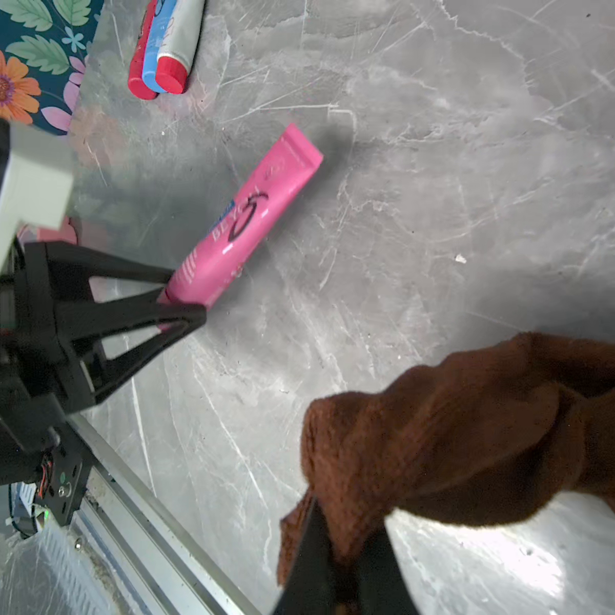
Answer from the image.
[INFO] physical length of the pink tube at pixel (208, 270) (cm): 12.6
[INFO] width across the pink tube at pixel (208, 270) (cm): 2.9
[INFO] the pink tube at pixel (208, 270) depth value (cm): 21.9
